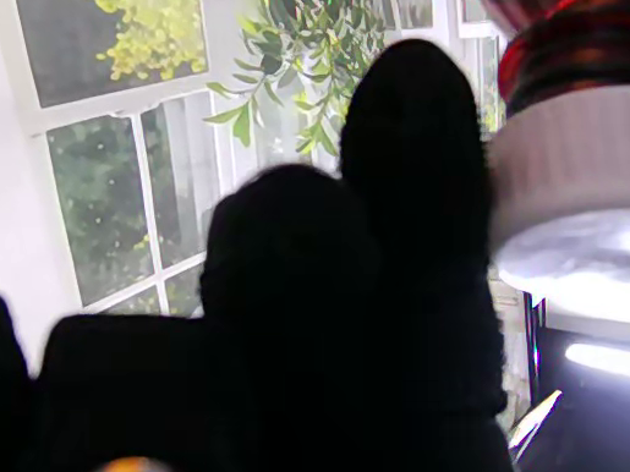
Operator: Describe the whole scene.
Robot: Large black silhouettes with rounded tops fill the lower middle of the view. Behind them are white-framed windows with green leaves and a patch of yellow foliage. On the right is a reddish-brown container with a white ribbed cap, above a brightly lit area.
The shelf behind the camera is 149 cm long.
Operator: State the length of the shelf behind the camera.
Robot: The shelf behind the camera is 149 cm long.
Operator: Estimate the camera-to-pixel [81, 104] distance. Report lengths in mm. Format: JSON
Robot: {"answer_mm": 539}
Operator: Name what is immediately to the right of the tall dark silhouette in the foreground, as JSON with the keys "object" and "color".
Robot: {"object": "ribbed cap", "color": "white"}
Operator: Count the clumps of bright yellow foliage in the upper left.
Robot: There is one clump of bright yellow foliage.
